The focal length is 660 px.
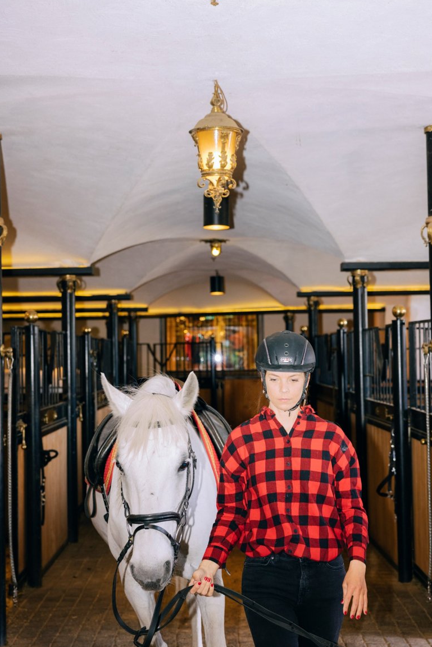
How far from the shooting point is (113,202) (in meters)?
5.37

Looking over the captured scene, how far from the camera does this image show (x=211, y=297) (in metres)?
15.3

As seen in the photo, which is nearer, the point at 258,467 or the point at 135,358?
the point at 258,467

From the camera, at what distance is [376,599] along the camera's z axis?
13.5ft

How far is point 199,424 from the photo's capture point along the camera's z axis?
9.15ft

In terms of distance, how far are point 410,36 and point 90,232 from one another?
346cm

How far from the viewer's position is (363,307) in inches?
250

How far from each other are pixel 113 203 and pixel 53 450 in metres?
2.02

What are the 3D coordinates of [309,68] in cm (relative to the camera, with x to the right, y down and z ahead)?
(50, -136, 354)

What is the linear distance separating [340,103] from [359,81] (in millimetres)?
328

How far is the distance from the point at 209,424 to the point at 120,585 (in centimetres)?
185

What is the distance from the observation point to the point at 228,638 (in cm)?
357

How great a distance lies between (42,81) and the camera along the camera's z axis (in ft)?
11.6

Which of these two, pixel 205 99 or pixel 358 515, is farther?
pixel 205 99

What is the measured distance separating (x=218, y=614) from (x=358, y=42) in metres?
2.68

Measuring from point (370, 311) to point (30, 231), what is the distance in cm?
950

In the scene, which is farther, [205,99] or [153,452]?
[205,99]

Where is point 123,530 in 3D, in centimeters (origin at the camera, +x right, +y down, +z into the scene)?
(-37, 82, 264)

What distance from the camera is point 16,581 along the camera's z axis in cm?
414

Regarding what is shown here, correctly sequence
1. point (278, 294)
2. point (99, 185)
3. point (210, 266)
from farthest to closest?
point (278, 294)
point (210, 266)
point (99, 185)

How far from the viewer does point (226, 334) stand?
15593 millimetres

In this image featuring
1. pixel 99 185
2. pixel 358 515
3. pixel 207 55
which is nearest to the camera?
pixel 358 515

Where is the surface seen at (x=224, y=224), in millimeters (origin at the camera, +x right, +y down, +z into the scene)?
(67, -786, 5275)
